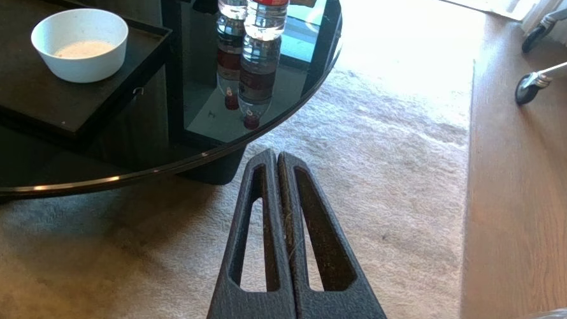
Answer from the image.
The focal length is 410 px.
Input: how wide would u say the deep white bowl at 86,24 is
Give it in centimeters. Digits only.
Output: 11.9
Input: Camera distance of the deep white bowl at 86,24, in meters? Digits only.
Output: 0.572
